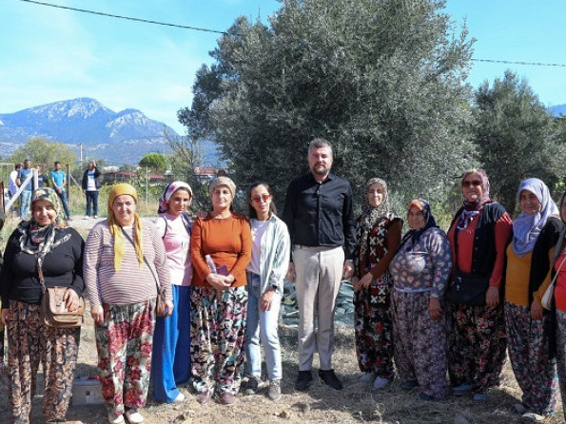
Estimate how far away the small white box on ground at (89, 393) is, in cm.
434.0
